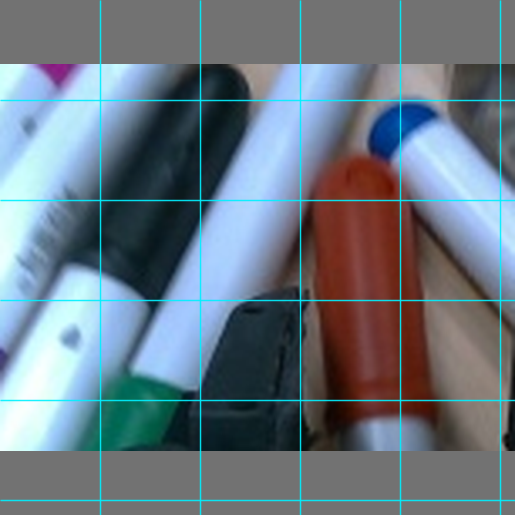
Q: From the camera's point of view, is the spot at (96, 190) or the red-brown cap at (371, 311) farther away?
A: the spot at (96, 190)
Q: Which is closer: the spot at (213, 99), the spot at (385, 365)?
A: the spot at (385, 365)
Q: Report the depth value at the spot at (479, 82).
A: 0.145 m
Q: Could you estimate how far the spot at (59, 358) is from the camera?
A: 0.106 m
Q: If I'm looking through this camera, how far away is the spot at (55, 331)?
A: 0.108 m
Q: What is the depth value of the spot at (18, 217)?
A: 0.118 m
